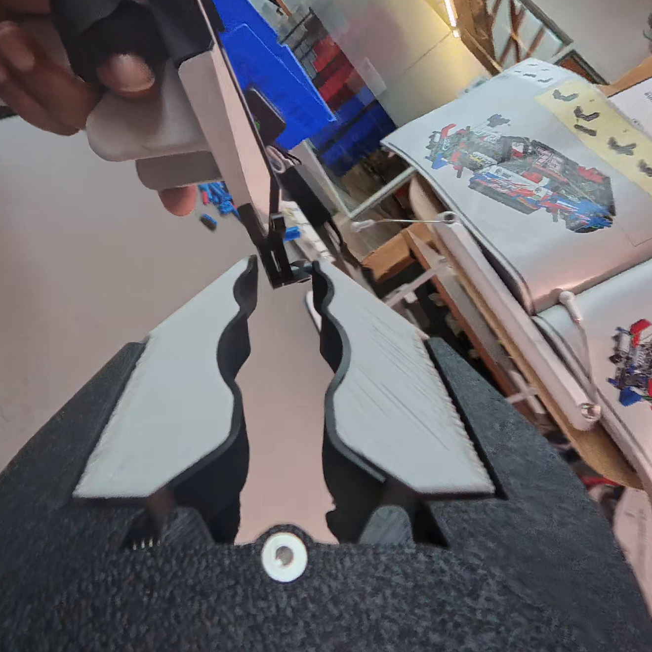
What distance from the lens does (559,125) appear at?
396 mm

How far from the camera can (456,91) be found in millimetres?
3961

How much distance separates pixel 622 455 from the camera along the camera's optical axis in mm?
340

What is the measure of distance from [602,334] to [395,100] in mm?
4667

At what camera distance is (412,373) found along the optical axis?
0.293 ft

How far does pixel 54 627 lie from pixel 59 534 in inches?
0.56

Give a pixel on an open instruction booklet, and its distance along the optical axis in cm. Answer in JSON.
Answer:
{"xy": [558, 176], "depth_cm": 37.8}

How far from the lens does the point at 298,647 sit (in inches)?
1.83

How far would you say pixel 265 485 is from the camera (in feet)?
0.789

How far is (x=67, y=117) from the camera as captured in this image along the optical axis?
0.156 m

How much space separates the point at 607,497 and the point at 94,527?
0.565 m

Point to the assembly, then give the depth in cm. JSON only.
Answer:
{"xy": [280, 255], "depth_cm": 14.9}

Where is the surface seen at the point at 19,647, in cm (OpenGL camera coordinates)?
(-3.4, -3.5, -4.3)

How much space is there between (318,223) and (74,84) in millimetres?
487

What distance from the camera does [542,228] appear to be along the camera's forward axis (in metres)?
0.359

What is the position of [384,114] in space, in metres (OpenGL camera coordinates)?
(0.649, 2.469, -4.530)
